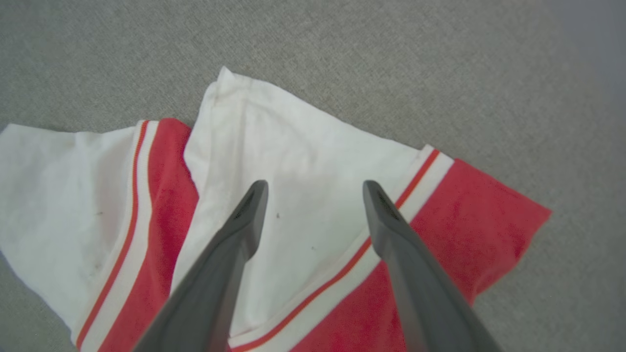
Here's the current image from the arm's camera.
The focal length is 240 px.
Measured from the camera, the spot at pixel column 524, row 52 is 15.0 cm away.
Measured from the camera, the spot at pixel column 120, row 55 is 14.0 cm away.
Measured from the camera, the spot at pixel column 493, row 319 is 14.5 cm away.
